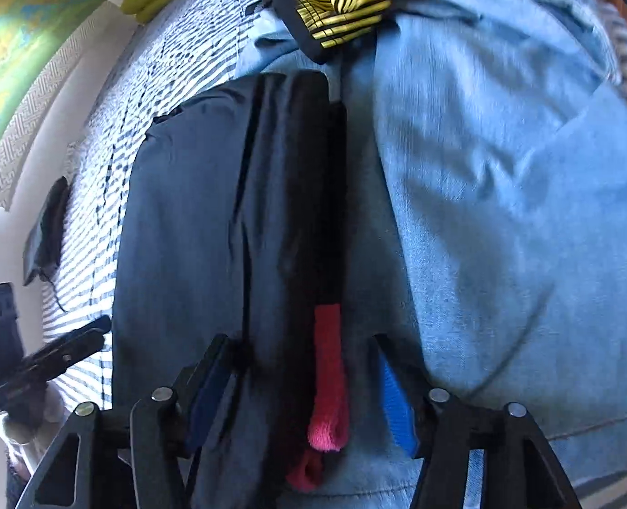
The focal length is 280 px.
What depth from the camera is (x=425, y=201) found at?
3.95 inches

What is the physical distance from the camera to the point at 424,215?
99mm

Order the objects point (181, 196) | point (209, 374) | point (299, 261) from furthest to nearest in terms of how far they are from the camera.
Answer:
point (181, 196) > point (299, 261) > point (209, 374)

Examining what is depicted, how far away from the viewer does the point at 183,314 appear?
5.54 inches

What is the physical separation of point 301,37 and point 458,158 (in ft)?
0.391

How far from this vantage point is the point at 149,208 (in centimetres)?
17.0

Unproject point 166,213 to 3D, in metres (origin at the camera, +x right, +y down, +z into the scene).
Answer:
(-0.094, -0.027, 0.158)

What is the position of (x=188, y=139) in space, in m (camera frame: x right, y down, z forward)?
(-0.077, -0.072, 0.151)

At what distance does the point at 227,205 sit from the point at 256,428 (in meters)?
0.101

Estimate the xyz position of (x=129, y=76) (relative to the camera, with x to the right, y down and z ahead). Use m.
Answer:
(-0.455, -0.455, 0.477)

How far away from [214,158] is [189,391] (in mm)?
115

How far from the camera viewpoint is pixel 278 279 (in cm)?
10.3

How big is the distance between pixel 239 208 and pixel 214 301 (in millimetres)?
46

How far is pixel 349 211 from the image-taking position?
12.3cm

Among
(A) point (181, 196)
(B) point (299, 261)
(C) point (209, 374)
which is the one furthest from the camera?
(A) point (181, 196)

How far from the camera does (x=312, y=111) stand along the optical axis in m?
0.117

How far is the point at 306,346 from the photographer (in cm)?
10.2

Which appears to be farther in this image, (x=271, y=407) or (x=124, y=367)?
(x=124, y=367)

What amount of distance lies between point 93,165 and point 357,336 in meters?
0.605

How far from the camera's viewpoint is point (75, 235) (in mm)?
395

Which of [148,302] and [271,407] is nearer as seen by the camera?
[271,407]

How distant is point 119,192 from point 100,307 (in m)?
0.146
